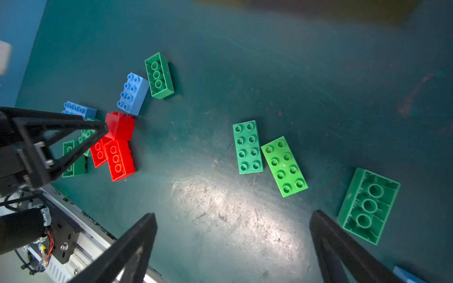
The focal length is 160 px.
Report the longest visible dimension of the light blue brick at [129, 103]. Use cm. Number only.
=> 6.3
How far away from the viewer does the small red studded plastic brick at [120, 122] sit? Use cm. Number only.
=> 27.0
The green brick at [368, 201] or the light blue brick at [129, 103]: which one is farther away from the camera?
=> light blue brick
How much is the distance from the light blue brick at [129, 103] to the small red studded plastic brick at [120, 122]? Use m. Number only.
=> 0.034
